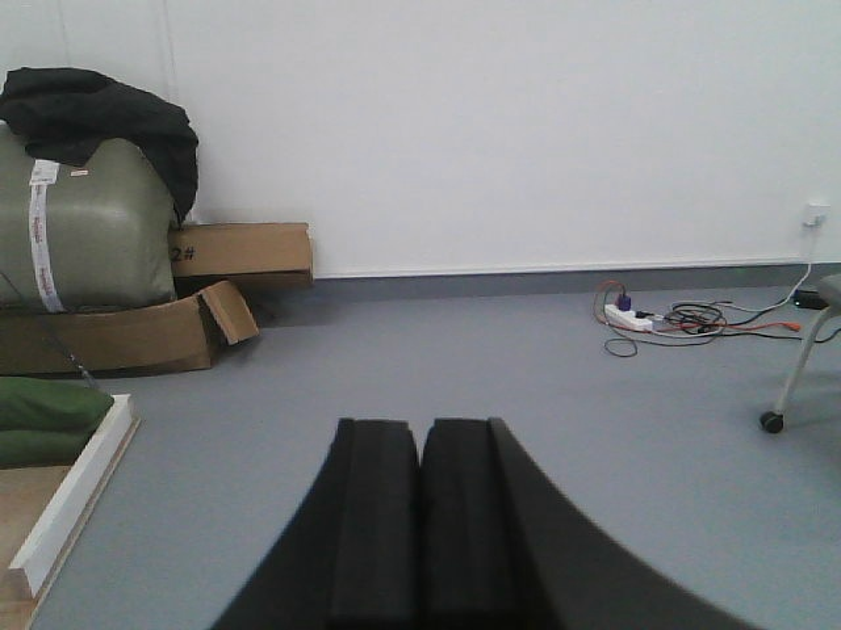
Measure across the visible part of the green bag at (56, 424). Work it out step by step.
Physical size ≈ 19.6 cm
Edges: (56, 382), (56, 463)
Size in pixels = 463 - 382 = 81 px
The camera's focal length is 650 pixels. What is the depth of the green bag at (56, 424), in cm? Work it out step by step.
Depth = focal length * physical size / size in pixels = 650 * 19.6 / 81 = 157.3 cm
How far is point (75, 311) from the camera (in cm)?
193.2
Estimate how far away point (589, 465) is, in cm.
160.7
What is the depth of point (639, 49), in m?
2.361
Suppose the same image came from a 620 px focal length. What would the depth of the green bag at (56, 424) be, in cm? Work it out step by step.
Depth = focal length * physical size / size in pixels = 620 * 19.6 / 81 = 150.0 cm
